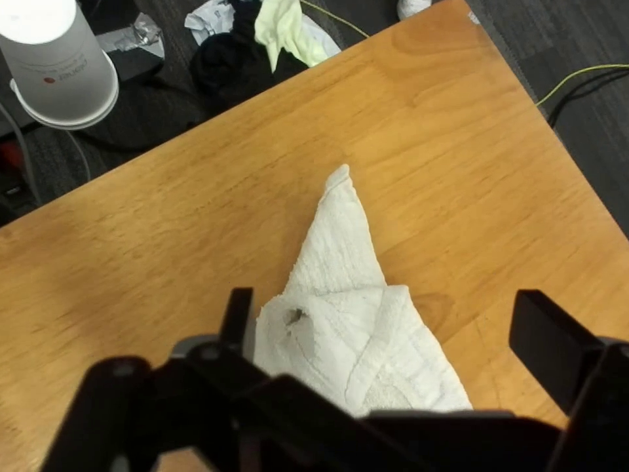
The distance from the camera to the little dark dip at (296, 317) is 11.3 in.
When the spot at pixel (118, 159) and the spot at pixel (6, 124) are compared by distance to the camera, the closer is the spot at pixel (6, 124).
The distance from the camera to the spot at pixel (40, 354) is 10.9 in.
